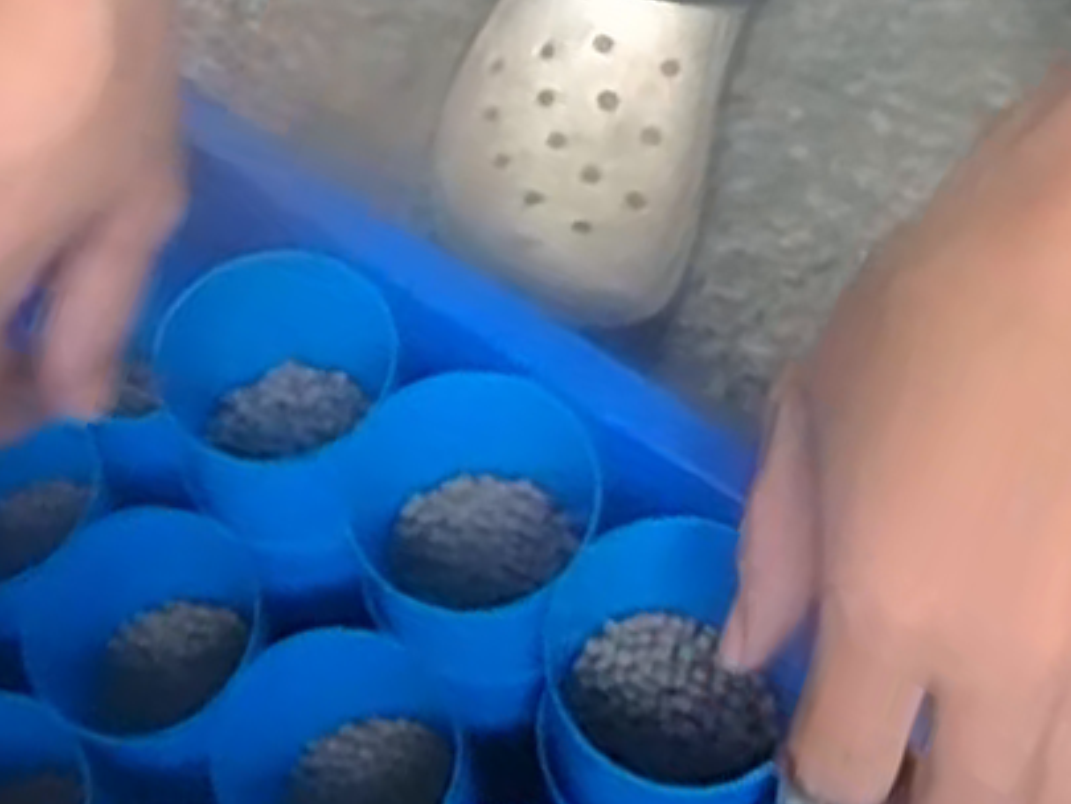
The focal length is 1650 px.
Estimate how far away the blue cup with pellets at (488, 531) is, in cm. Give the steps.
Opposite edges: (477, 371), (477, 731)
Real span ≈ 9.5 cm
Apparent span = 731 − 371 = 360 px
Depth = focal length × real span ÷ apparent span = 1650 × 9.5 ÷ 360 = 43.5 cm
